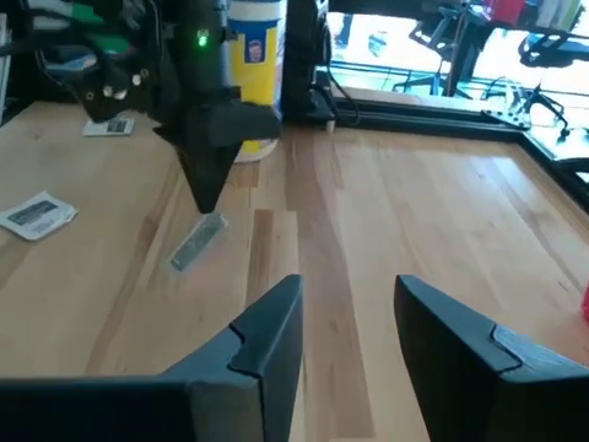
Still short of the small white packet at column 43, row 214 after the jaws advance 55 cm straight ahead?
no
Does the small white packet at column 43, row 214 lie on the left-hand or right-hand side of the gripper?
Left, no doubt.
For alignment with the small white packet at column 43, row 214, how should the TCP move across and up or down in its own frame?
The gripper should go 26.0 cm to the left and 6.4 cm down.
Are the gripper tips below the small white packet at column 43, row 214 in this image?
Yes.
